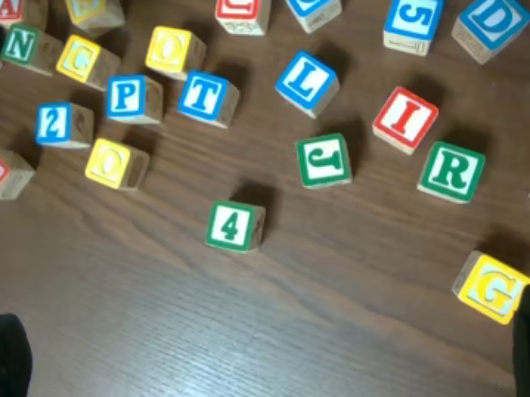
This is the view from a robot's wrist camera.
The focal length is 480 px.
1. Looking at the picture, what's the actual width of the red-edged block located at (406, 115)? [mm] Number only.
29
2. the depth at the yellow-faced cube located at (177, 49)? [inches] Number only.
13.3
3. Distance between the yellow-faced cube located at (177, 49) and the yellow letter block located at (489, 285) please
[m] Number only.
0.249
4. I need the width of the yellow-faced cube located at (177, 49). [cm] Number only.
3.8
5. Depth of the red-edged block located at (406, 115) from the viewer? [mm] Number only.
292
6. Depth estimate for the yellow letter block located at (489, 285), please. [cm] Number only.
27.0
